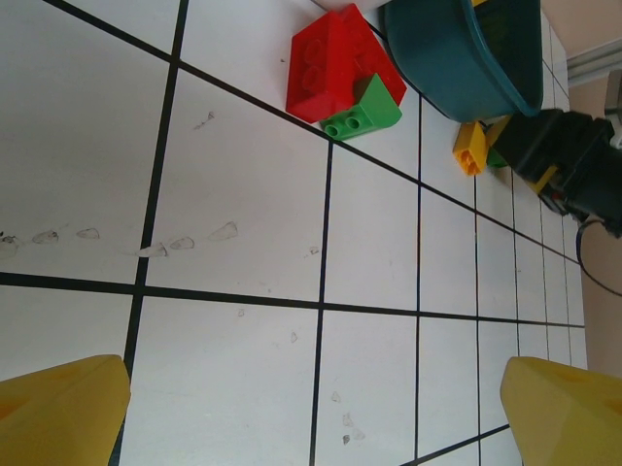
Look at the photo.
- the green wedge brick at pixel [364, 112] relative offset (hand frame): 1.1 in right, 1.6 in up, 5.8 in forward
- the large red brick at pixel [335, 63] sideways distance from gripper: 0.4 in right
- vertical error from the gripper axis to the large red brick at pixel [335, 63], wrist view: 2.5 in up
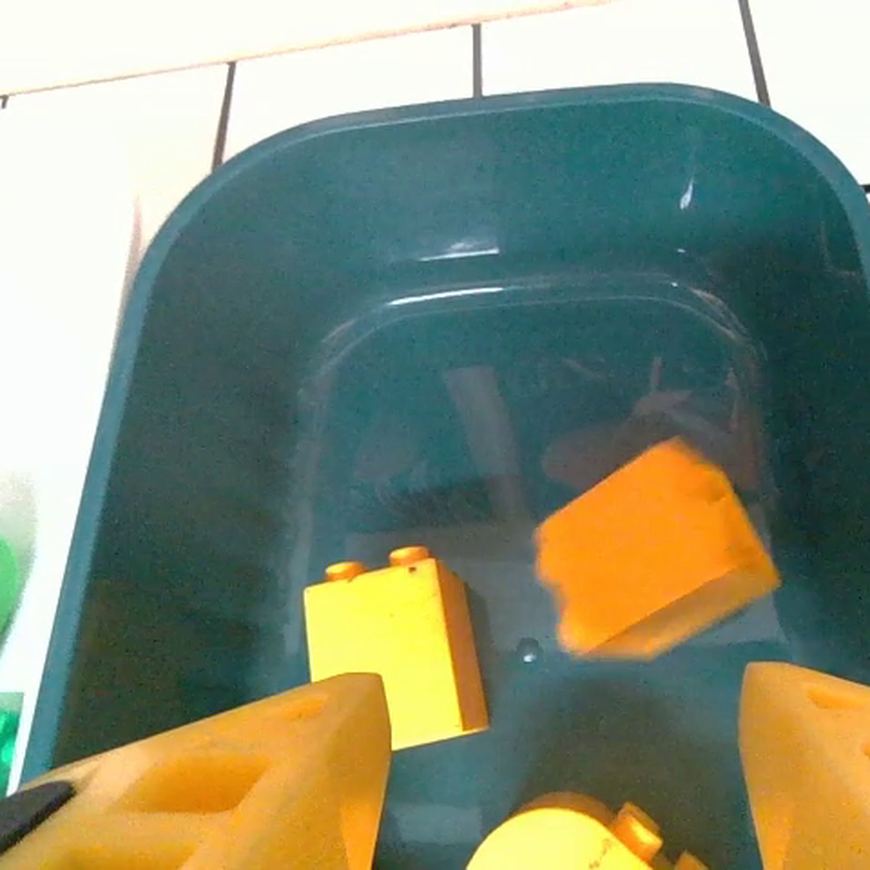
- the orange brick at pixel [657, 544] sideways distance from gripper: 0.9 in right
